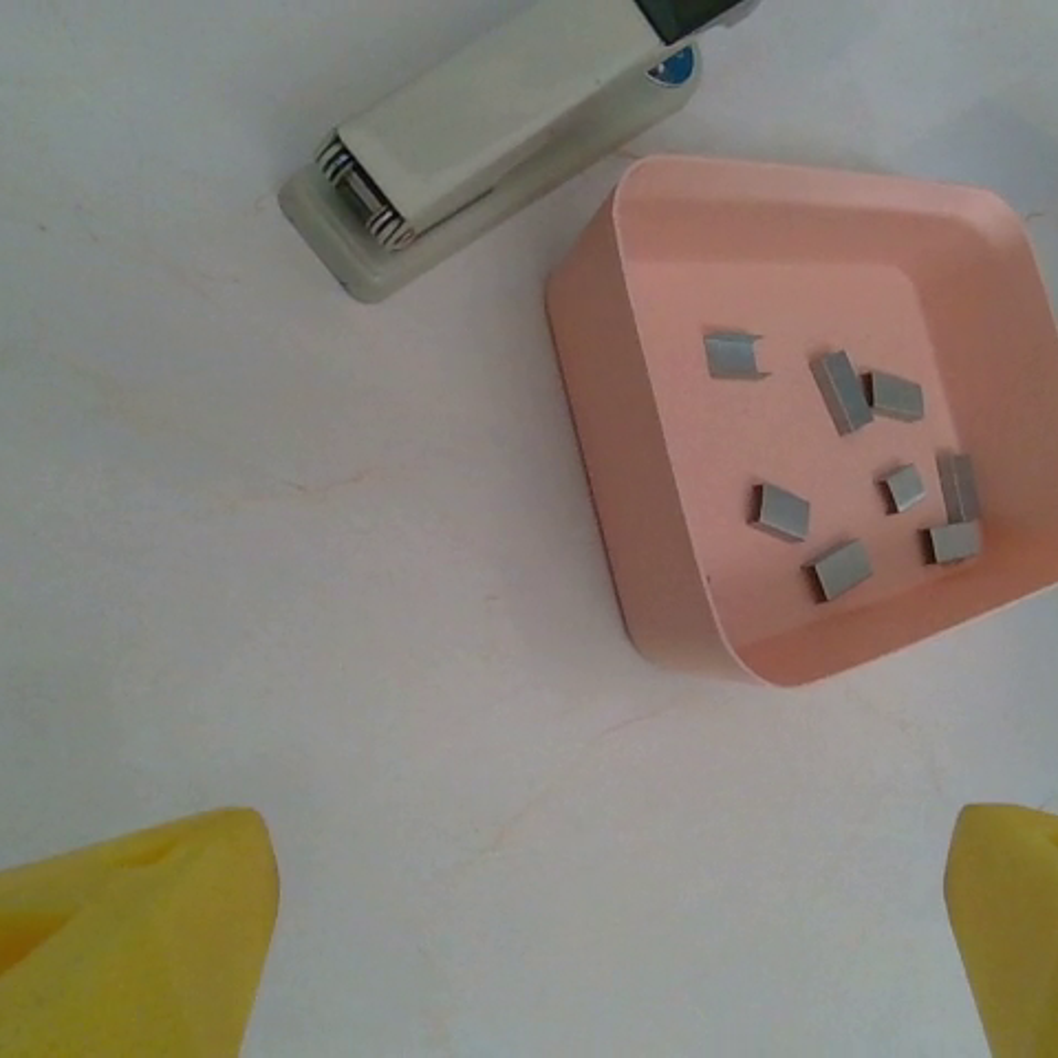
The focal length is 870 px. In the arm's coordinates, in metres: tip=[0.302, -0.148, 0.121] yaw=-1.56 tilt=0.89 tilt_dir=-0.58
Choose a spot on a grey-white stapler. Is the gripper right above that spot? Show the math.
Grey-white stapler: at (497, 144)
Spot straight below the gripper: (321, 806)
Offset right in the picture ≈ 0.014 m
Offset up in the picture ≈ 0.137 m
Picture right, in the arm's axes = (cos(yaw), sin(yaw)) = (cos(-1.56), sin(-1.56)) = (0.011, -1.000)
Picture up, in the arm's axes = (-sin(yaw), cos(yaw)) = (1.000, 0.011)
Move = offset right × picture right + offset up × picture up = 0.014 × (0.011, -1.000) + 0.137 × (1.000, 0.011) = (0.137, -0.012) m
New position = tip + move = (0.302, -0.148) + (0.137, -0.012) = (0.439, -0.160) m
Length of the move = √(0.137² + (-0.012)²) = 0.138 m
Lined up (within 0.02 m)? 0.138 ≥ 0.02, so no
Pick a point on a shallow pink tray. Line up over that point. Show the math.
Shallow pink tray: at (651, 519)
Spot straight below the gripper: (321, 806)
Offset right in the picture ≈ 0.062 m
Offset up in the picture ≈ 0.063 m
Picture right, in the arm's axes = (cos(yaw), sin(yaw)) = (cos(-1.56), sin(-1.56)) = (0.011, -1.000)
Picture up, in the arm's axes = (-sin(yaw), cos(yaw)) = (1.000, 0.011)
Move = offset right × picture right + offset up × picture up = 0.062 × (0.011, -1.000) + 0.063 × (1.000, 0.011) = (0.064, -0.061) m
New position = tip + move = (0.302, -0.148) + (0.064, -0.061) = (0.366, -0.209) m
Length of the move = √(0.064² + (-0.061)²) = 0.088 m
Already lined up (within 0.02 m)? 0.088 ≥ 0.02, so no
